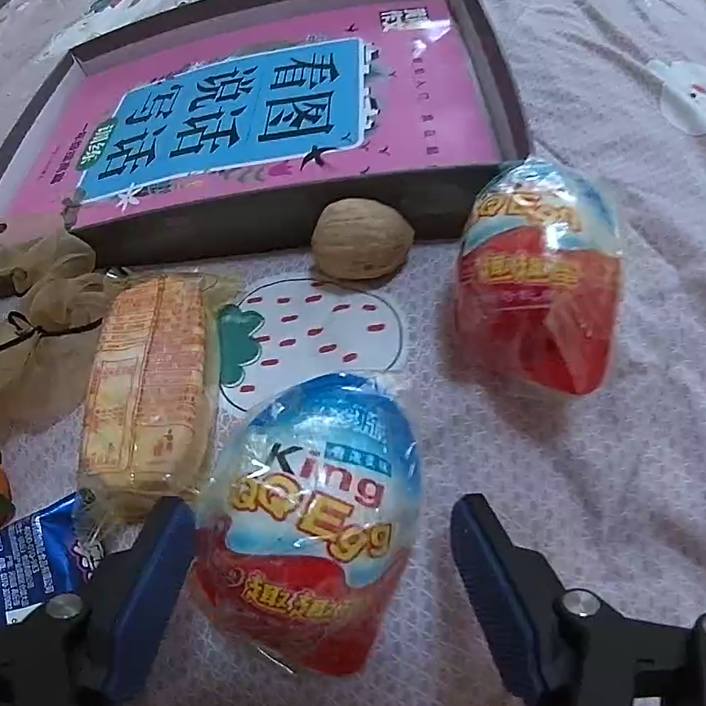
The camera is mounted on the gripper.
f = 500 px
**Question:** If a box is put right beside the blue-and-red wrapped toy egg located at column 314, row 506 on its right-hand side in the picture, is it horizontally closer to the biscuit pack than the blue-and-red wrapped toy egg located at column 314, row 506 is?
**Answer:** No.

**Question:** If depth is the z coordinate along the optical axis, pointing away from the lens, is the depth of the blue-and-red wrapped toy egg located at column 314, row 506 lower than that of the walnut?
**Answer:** Yes.

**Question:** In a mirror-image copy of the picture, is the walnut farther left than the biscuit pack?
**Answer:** Yes.

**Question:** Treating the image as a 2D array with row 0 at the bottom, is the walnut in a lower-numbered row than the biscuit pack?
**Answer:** No.

